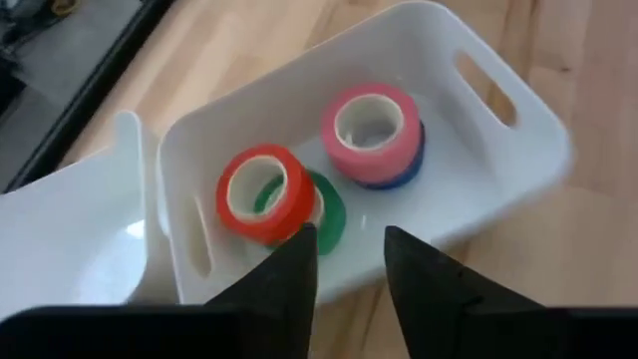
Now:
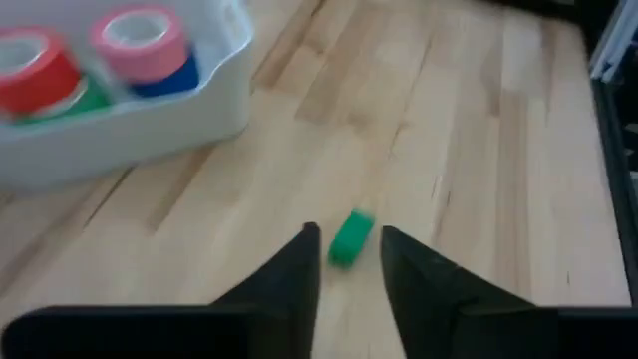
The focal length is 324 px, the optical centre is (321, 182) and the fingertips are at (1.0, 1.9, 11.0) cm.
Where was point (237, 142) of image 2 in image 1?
[494, 230]
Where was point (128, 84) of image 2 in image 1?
[360, 184]
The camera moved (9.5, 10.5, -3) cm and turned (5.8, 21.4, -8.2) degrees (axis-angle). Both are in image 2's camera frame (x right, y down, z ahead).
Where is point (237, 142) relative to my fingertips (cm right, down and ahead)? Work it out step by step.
In image 1: (494, 230)
Lens distortion: small
Without the rotation = (494, 230) rotated by (-5.8, -21.4, 8.2) degrees = (352, 271)
Shift in y = 271 - 142 = 129 px
Pixels from centre = 271 - 182 = 89 px
Depth = (focal length × move down - pixels from centre × move ahead) / shift = (324 × 10.5 - 89 × (-3)) / 129 = (3402 - (-267)) / 129 = 3669 / 129 = 28.4 cm
Right of the camera = (x - centre x) × depth / focal length = (237 - 321) × 28.4 / 324 = -7.4 cm
Down from the camera = (y - centre y) × depth / focal length = (142 - 182) × 28.4 / 324 = -3.5 cm
From the fingertips = (right, down, depth) - fingertips = (-7.4, -3.5, 28.4) - (1.0, 1.9, 11.0) = (-8.4, -5.4, 17.4) cm
Would the fingertips close on that exact spot? no
